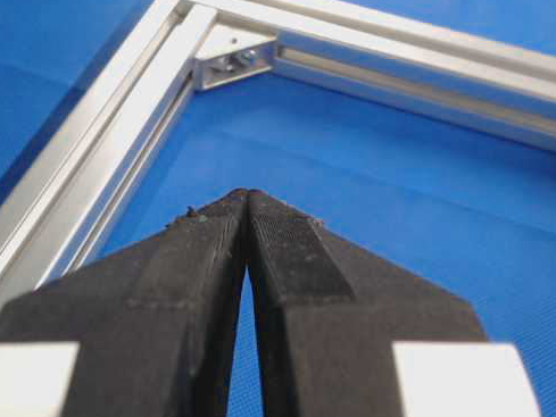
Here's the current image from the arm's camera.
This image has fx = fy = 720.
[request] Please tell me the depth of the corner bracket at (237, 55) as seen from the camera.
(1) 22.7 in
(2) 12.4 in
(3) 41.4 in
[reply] (2) 12.4 in
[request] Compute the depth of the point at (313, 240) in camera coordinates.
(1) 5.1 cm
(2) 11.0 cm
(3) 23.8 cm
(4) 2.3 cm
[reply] (2) 11.0 cm
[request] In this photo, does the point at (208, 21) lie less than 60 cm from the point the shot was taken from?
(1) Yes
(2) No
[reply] (1) Yes
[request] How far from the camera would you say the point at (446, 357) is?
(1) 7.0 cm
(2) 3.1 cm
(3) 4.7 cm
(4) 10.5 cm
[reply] (1) 7.0 cm
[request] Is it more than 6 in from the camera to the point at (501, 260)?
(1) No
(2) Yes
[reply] (2) Yes
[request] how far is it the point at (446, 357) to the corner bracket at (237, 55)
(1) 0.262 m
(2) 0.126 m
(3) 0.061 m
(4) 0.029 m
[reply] (1) 0.262 m
